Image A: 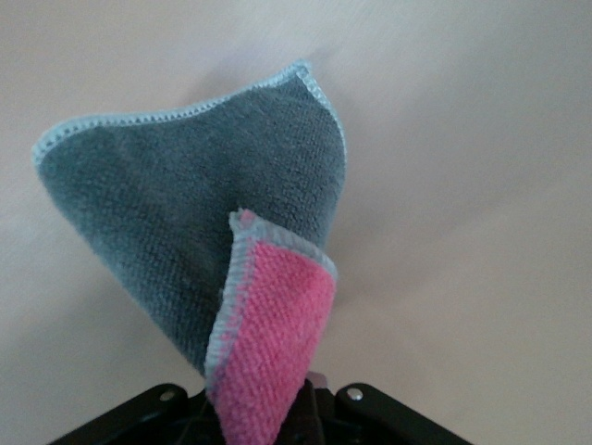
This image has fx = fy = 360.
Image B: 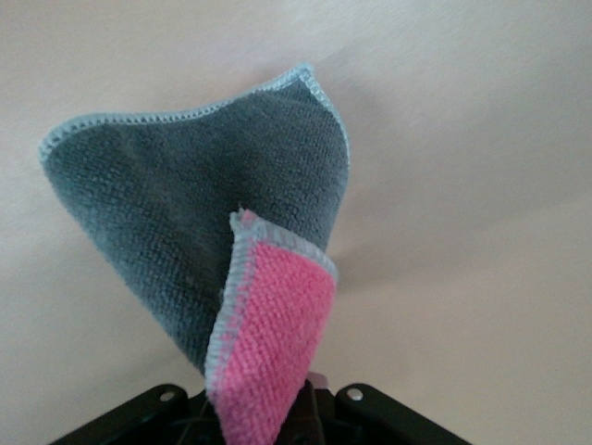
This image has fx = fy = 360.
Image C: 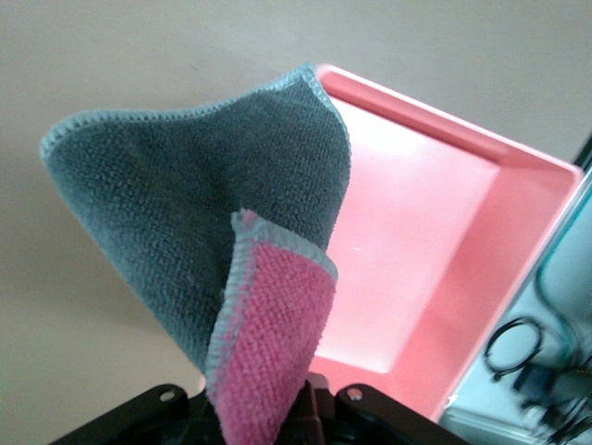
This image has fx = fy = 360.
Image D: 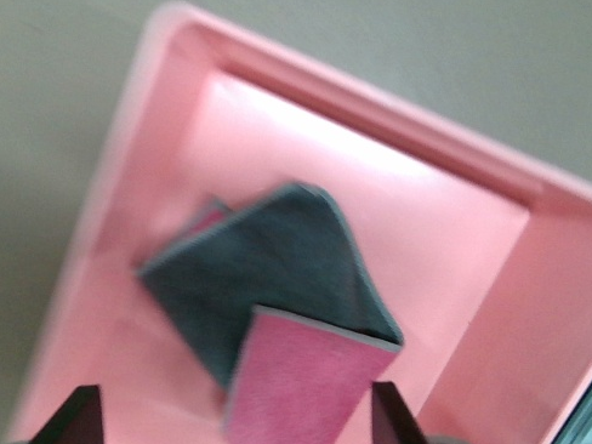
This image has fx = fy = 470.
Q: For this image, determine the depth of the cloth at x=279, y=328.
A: 302 mm
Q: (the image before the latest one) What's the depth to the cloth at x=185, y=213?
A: 157 mm
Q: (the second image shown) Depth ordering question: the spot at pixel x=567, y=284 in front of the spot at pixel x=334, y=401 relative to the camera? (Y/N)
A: N
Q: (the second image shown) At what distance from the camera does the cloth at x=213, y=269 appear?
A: 119 mm
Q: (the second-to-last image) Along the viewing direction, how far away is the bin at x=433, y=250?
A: 422 mm
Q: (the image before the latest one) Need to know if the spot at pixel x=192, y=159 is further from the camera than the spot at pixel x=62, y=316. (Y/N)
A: N
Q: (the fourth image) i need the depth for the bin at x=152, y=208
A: 300 mm
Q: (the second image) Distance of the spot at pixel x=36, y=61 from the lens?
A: 186 mm
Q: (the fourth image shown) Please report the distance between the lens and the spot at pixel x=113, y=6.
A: 283 mm
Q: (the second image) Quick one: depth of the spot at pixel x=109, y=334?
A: 243 mm
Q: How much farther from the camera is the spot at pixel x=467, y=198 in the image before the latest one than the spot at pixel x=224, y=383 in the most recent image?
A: 92 mm
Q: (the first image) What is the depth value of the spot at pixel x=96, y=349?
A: 209 mm
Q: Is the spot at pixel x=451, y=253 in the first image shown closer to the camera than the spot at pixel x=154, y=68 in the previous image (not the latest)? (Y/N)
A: Y
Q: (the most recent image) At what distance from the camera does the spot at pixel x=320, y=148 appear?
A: 302 mm
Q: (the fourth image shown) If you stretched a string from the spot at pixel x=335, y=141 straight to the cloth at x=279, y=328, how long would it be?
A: 125 mm
